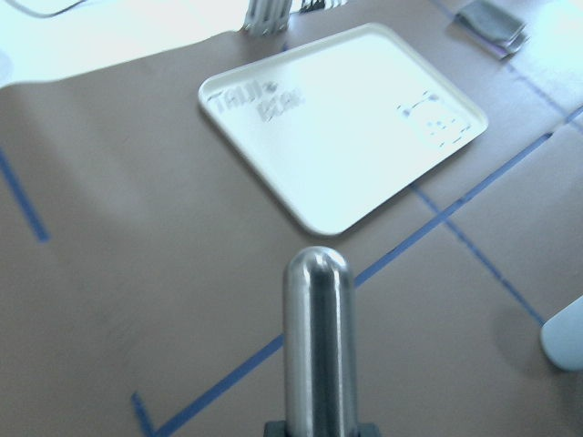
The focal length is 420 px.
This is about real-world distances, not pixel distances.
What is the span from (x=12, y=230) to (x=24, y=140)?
0.112 metres

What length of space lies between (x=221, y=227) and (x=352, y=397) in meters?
0.347

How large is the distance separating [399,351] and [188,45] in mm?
486

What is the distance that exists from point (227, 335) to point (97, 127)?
282 mm

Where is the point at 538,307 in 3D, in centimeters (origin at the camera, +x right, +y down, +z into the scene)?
(29.4, 10.3, 50.4)

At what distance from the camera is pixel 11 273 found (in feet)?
1.236

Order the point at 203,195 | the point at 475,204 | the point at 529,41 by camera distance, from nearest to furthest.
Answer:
the point at 203,195, the point at 475,204, the point at 529,41

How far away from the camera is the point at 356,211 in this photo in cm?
50.8

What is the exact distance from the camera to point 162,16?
61.6 cm

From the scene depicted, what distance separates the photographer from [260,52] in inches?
24.67

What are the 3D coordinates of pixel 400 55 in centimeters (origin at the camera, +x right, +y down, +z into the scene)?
(18.1, -27.8, 70.9)

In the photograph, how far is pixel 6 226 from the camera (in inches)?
15.72

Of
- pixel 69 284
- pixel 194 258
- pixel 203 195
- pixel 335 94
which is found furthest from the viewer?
pixel 335 94

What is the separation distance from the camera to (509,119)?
2.291 ft

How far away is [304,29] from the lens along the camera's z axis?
684 millimetres

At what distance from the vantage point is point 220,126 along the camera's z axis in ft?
1.740

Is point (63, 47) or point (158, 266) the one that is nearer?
point (158, 266)

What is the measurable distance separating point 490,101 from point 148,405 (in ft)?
2.225

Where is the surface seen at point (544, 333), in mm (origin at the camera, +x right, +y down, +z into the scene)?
(283, 127, 474)

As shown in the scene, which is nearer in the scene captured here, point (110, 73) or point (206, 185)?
point (206, 185)

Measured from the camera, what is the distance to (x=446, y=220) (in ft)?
1.781

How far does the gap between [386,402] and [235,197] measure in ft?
0.864

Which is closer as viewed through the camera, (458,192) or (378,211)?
(378,211)
